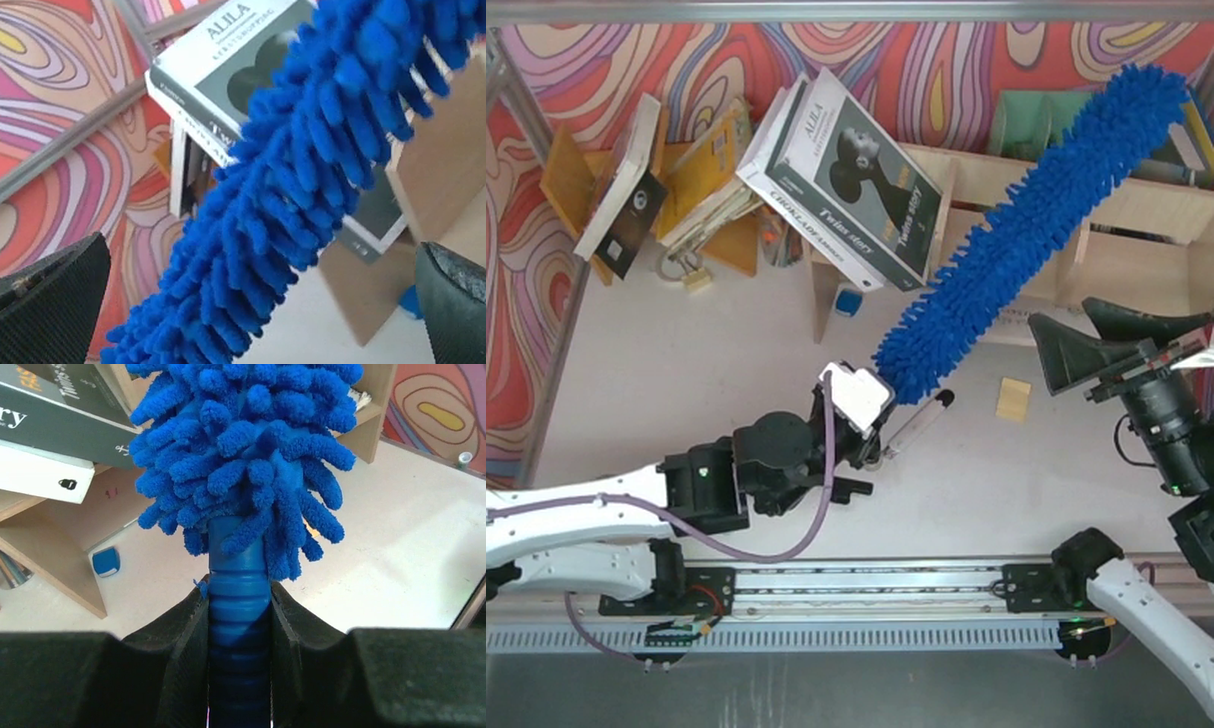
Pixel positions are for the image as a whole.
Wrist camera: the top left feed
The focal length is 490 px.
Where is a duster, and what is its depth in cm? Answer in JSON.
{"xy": [330, 162], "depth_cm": 18.6}
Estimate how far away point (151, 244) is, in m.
1.059
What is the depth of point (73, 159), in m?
0.932
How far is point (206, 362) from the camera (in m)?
0.232
